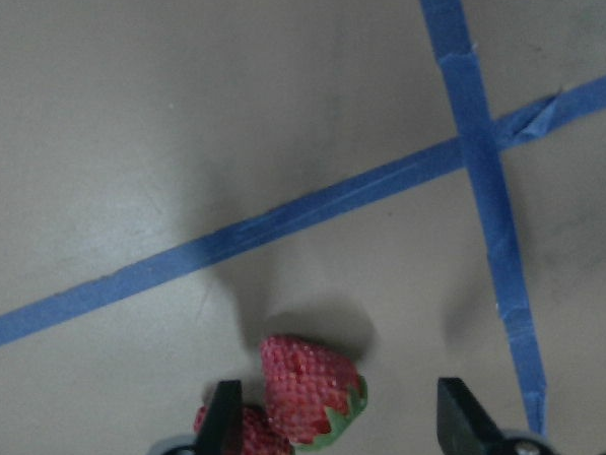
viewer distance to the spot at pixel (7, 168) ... 0.132 m
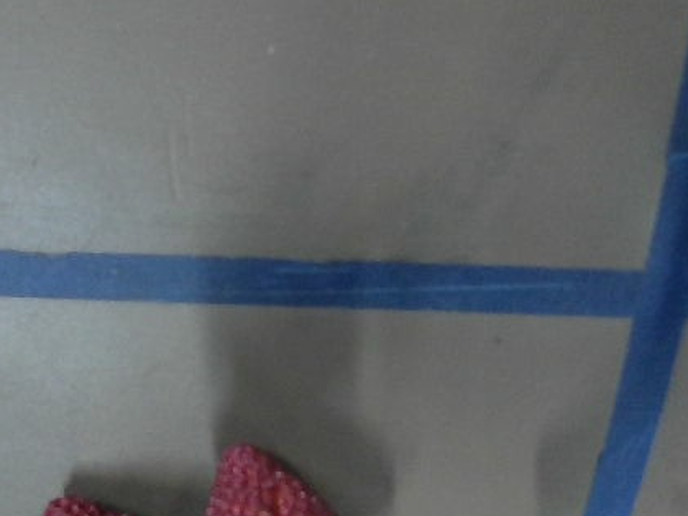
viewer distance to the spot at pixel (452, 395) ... 0.157 m
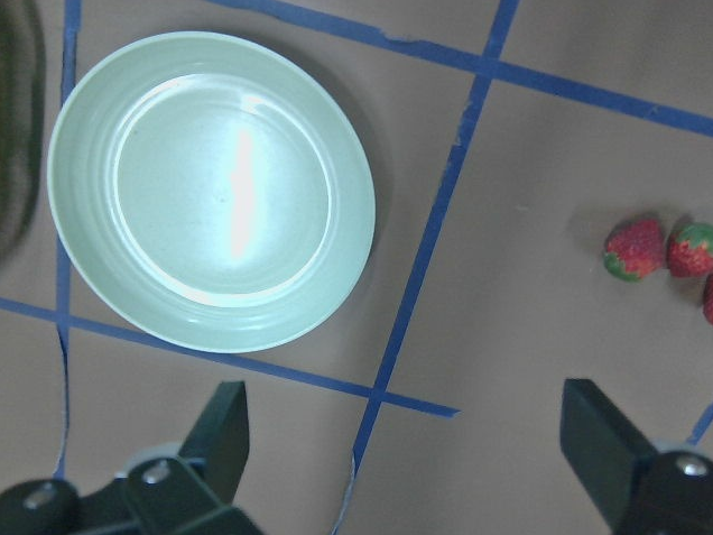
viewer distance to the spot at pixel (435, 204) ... 0.331 m
